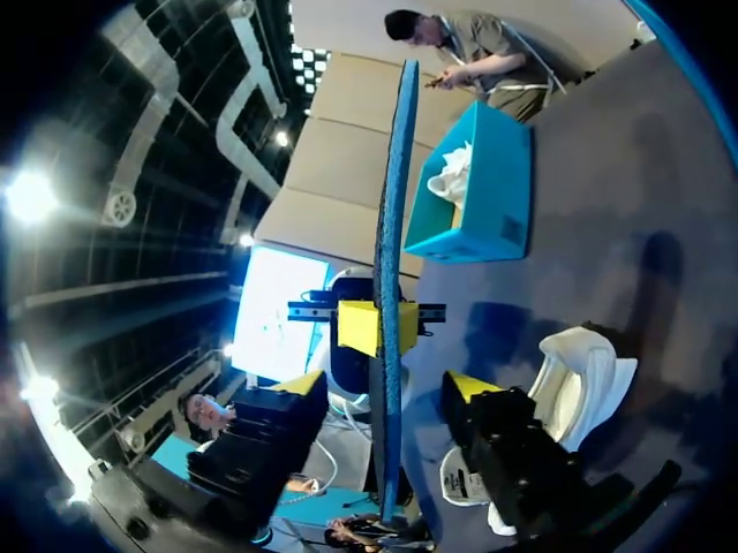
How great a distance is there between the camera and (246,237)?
482.2 centimetres

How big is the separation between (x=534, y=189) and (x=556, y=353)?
1.129 feet

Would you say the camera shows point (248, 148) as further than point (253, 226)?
No

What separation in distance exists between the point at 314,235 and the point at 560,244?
1.900m

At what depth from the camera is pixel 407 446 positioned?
637mm

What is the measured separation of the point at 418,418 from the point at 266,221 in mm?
1930

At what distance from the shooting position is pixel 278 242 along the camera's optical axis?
71.96 inches

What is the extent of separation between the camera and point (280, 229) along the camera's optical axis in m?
1.891

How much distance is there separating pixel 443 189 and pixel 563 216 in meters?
0.380

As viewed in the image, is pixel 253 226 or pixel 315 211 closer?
pixel 315 211

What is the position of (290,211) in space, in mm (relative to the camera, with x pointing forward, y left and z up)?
(2006, 861, 648)

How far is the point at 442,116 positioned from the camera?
6.691ft

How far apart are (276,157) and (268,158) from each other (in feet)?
0.664

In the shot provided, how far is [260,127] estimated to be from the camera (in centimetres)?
399.2

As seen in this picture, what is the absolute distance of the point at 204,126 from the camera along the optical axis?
2621 mm

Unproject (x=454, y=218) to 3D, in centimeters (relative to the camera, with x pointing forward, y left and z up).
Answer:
(72.5, -21.8, 20.4)

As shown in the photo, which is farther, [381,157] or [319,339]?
[381,157]

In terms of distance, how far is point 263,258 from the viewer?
5.751ft

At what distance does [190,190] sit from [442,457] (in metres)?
4.857

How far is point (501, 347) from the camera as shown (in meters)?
0.391

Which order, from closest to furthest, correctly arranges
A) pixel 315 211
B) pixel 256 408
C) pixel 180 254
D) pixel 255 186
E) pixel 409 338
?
pixel 256 408
pixel 409 338
pixel 315 211
pixel 180 254
pixel 255 186

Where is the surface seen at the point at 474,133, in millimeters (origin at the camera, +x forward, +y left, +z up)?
(357, -160, 271)

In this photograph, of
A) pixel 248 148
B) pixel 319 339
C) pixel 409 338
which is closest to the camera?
pixel 409 338
